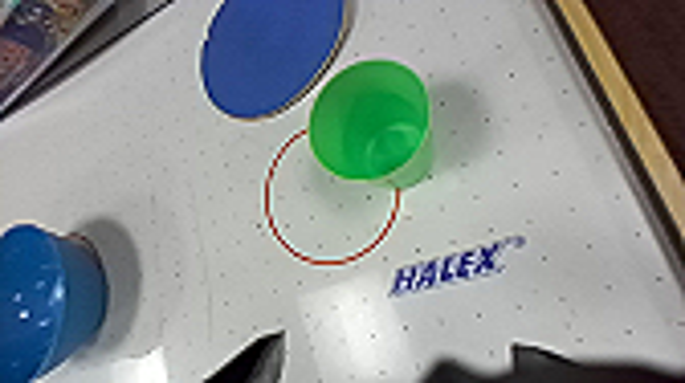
Distance of the spot at pixel (152, 332) from the lens (cm)?

33.4

Work out which of the spot at pixel (634, 71) and the spot at pixel (209, 266) is closer to the camera.

spot at pixel (209, 266)

Which sits further from the lens, the spot at pixel (120, 299) or the spot at pixel (254, 205)?

spot at pixel (120, 299)

what is distance of the spot at pixel (470, 136) to the camera
(Unit: cm)

24.1

what depth is the spot at pixel (271, 152) at
(Unit: cm)

30.8

how far away is the spot at pixel (470, 136) from the spot at pixel (271, 152)
(Unit: cm)

15.8

The spot at pixel (254, 205) and the spot at pixel (634, 71): distance (cm)?

91.9

